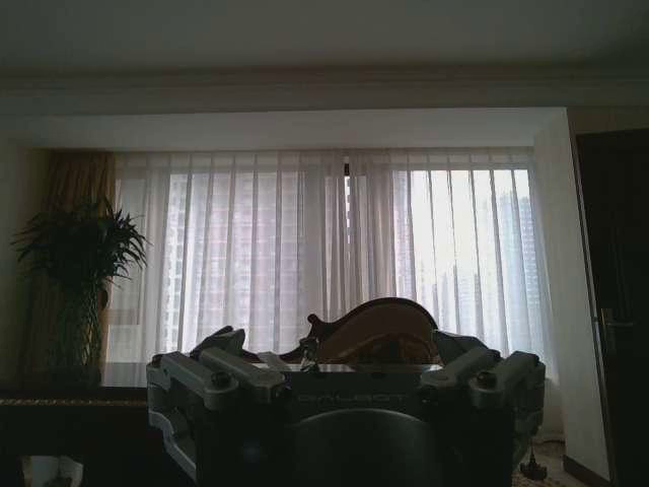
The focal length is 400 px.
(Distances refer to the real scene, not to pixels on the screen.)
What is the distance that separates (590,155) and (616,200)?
28.7 cm

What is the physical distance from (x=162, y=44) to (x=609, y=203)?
8.715ft

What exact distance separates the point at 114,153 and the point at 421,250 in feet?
8.782

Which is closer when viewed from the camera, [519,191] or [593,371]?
[593,371]

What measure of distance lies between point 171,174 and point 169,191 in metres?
0.152

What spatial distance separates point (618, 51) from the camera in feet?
7.556

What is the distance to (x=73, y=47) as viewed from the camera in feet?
7.326

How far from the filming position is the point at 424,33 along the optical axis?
7.045 ft

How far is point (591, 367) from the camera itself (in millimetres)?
2210

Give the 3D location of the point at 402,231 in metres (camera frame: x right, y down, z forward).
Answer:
(0.669, -0.123, 3.263)

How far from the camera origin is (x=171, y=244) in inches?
129.35

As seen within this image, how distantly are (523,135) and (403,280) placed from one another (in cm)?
140.3

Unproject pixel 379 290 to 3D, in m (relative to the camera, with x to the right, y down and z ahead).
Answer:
(0.475, 0.353, 3.191)

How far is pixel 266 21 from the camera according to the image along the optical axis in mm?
2038

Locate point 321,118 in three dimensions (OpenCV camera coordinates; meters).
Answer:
(0.009, -0.845, 2.602)

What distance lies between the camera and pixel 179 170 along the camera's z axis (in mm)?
3378

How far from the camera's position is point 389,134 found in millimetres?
2913

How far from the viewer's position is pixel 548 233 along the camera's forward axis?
2664mm

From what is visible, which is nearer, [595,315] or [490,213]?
[595,315]

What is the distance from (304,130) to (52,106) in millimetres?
1648
